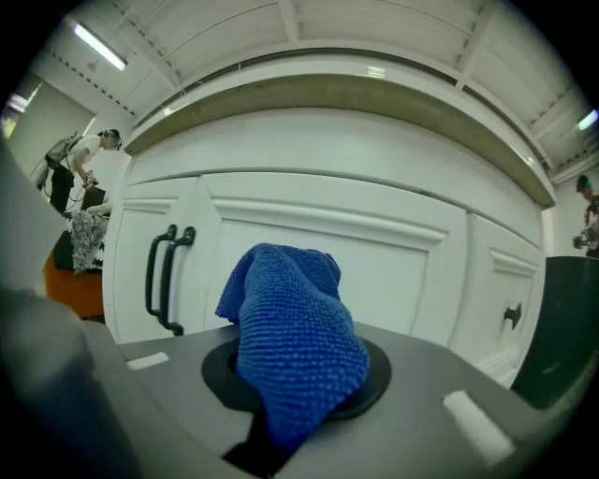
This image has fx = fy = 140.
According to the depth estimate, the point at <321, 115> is 5 inches from the camera.
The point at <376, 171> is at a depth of 4 inches.
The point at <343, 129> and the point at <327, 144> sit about 1 inch from each other.
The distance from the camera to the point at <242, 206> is 5 inches.
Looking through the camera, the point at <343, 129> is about 5 inches away.
